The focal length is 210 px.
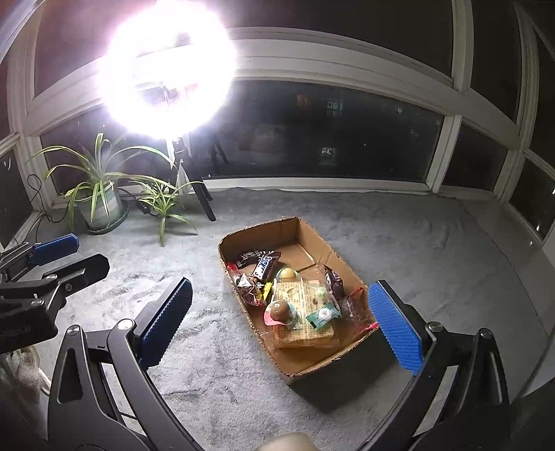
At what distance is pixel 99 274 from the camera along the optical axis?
102 millimetres

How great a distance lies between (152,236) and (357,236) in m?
0.477

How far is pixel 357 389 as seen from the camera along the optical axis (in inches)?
8.39

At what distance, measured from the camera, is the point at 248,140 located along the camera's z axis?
1.842ft

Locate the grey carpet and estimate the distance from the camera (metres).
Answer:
[215, 364], 0.242 metres

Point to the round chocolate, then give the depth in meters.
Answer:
(279,309), 0.262 meters

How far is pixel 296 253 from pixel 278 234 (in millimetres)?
52

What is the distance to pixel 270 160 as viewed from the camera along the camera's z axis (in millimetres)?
606

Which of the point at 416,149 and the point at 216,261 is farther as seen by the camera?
the point at 416,149

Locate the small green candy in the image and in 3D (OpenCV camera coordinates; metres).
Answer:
[322,315], at (0.061, 0.132, 0.269)

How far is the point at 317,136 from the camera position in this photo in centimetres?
57.1

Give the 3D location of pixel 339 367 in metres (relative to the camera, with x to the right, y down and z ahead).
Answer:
(0.088, 0.211, 0.244)

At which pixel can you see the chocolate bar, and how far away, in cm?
(264,266), 36.1 cm

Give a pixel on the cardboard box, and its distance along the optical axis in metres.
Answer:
[287, 229], 0.424 metres

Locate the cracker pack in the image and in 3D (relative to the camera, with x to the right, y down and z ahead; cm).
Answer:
(302, 312), at (3.4, 13.1, 28.0)

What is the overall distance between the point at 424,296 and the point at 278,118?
55.0 cm

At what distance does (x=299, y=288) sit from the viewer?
0.316 meters

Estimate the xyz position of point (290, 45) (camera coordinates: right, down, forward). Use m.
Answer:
(0.027, -0.384, 0.356)

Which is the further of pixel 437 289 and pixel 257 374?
pixel 437 289

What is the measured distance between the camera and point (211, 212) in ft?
1.603

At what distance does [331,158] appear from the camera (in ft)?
2.027

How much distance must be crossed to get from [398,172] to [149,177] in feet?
2.510

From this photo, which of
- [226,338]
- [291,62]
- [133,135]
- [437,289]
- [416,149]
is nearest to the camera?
[226,338]
